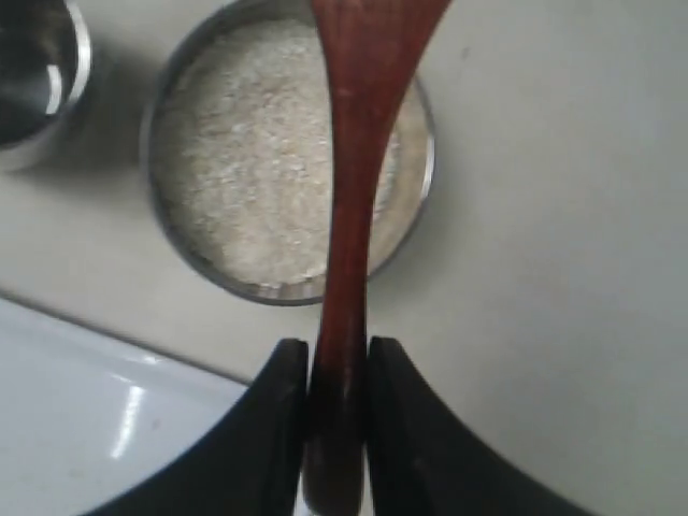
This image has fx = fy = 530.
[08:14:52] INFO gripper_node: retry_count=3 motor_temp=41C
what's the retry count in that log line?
the retry count is 3.
Which is farther from the spot the photo was taken from, the point at [629, 358] or the point at [341, 243]? Answer in a sentence.
My answer is the point at [629, 358].
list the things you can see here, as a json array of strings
["reddish-brown utensil", "black gripper fingers", "round metal bowl with pale grainy contents", "metal container", "light surface", "smooth whitish surface"]
what depth is the point at [491, 256] at
Tell me briefly.
Approximately 0.366 m.
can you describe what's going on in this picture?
a dark two-fingered gripper is holding a glossy reddish-brown utensil up close to the camera. behind it, a round metal bowl with pale, grainy contents sits on a light surface, with another metal container at the upper left. a smooth whitish surface fills the lower left corner, and the background is a bit blurry.
Guess how far the spoon located at [353, 215] is from the lens. Answer in a sentence.
The spoon located at [353, 215] sits about 0.095 m away.
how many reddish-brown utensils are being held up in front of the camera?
just one
Give the depth of the point at [223, 229] relative to the camera. Answer in a sentence.
Its depth is about 0.238 m.
